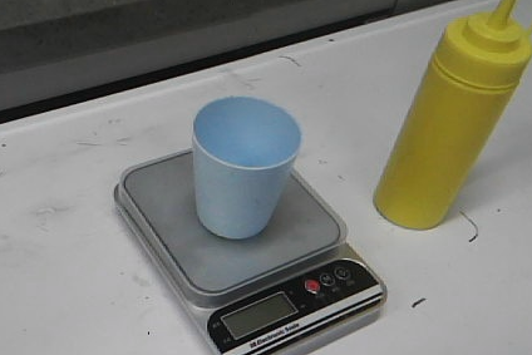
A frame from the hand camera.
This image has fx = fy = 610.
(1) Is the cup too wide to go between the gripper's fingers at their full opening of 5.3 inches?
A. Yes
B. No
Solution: B
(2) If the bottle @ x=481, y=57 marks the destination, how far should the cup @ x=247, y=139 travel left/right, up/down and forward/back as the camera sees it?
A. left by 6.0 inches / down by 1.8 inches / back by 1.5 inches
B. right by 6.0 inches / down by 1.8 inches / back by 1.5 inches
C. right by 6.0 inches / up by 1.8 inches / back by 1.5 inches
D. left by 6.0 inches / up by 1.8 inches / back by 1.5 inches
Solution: C
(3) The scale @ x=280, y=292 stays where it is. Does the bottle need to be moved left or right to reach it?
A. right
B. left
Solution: B
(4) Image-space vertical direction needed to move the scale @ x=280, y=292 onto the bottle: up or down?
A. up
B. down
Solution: A
